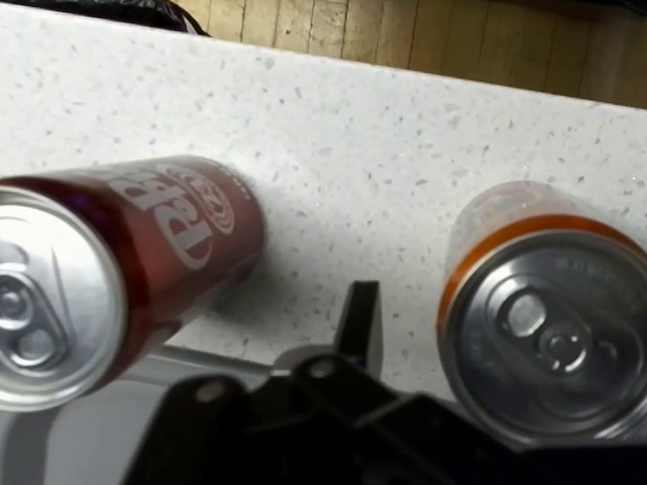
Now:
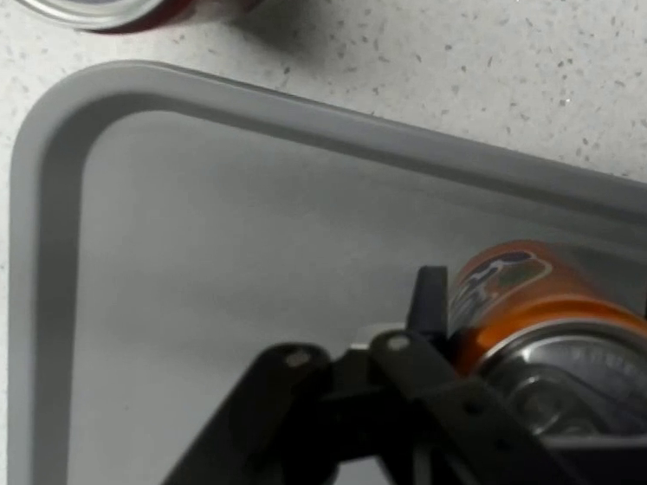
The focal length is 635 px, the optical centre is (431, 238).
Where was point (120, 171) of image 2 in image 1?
[88, 440]
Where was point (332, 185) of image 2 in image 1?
hidden
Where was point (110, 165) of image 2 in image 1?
[78, 436]
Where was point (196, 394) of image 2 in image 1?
out of view
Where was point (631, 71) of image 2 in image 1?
hidden
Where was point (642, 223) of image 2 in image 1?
hidden
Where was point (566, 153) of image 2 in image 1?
hidden
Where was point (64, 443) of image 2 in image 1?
out of view
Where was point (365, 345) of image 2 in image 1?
on the gripper
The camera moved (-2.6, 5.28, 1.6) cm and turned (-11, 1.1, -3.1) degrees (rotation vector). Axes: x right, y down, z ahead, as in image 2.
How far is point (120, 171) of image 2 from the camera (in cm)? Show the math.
Same point in image 1: (88, 440)
Lens distortion: small
Without the rotation = (88, 440) rotated by (11, -1.1, 3.1) degrees = (79, 295)
Shift in y = 295 - 171 = 124 px
Pixels from centre = 295 - 238 = 57 px
Depth = (focal length * move down - pixels from centre * move ahead) / shift = (635 * 5.28 - 57 * 1.6) / 124 = (3352.8 - 91.2) / 124 = 3261.6 / 124 = 26.3 cm
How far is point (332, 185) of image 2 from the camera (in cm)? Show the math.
Same point in image 1: hidden, so can't triangulate
Depth by eye: about 25.9 cm
